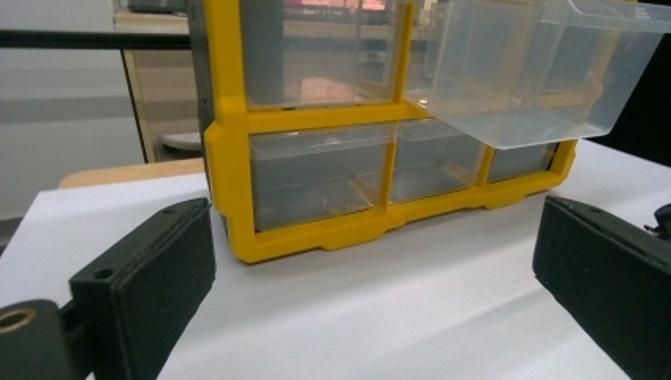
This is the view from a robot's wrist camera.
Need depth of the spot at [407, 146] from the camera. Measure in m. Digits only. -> 0.295
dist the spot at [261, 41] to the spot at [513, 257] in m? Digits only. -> 0.266
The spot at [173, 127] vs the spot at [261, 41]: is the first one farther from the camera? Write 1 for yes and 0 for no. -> 1
